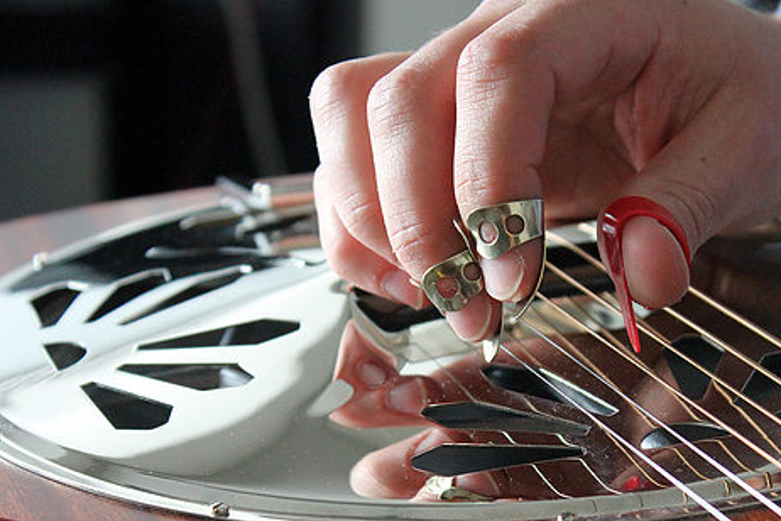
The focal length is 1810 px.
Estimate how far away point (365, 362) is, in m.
0.434
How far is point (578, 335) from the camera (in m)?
0.446
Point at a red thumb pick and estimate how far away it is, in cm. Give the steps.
Position in the image: (614, 252)
Opposite edges: (634, 197), (636, 352)
Span in pixels = √((636 − 634)² + (352 − 197)²) = 155 px
Physical span ≈ 3.6 cm
Depth = focal length × physical span ÷ span in pixels = 1810 × 3.6 ÷ 155 = 42.0 cm
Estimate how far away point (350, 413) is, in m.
0.409
